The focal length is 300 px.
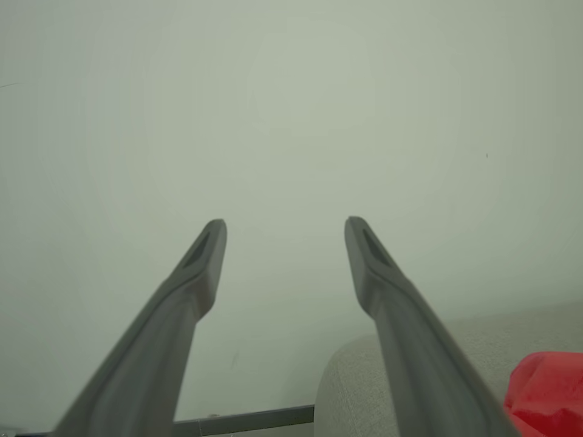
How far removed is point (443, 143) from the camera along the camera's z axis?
26.38 inches

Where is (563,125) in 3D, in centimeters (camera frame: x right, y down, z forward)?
(59.3, -20.1, 68.7)

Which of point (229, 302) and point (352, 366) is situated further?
point (229, 302)

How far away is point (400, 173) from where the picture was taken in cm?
67.3

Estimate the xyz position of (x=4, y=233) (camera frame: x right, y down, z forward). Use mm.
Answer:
(-621, 30, 593)

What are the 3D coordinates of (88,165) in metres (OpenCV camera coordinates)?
(-0.419, -0.110, 0.596)

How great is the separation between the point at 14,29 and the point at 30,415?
0.887 metres

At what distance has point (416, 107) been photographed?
64.9 centimetres

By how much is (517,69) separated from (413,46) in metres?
0.226

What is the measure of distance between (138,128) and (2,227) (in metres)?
0.371

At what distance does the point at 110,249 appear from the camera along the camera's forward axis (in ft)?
2.065

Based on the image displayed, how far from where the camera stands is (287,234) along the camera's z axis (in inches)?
26.52

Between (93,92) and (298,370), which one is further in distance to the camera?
(298,370)

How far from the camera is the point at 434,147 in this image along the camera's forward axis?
669mm

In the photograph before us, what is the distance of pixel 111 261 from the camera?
24.94 inches

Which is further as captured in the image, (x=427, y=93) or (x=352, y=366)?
(x=427, y=93)

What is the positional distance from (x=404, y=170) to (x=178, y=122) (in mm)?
484

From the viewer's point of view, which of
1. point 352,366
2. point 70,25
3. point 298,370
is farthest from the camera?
point 298,370

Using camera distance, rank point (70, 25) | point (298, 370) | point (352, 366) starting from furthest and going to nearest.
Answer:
point (298, 370)
point (70, 25)
point (352, 366)

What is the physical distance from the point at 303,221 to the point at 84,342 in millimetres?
595

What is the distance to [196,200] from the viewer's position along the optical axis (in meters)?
0.636

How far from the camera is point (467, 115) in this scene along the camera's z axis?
66.2 centimetres

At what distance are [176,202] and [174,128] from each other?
15.0cm
